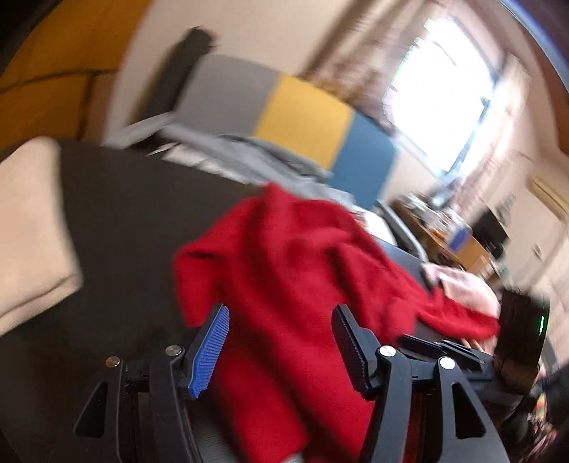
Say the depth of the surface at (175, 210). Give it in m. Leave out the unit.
0.290

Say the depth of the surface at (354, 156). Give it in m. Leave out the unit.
0.988

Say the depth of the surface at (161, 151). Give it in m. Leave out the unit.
0.594

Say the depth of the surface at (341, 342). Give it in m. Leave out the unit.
0.096

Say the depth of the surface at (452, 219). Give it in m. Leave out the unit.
1.331

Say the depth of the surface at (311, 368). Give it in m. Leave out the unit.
0.144

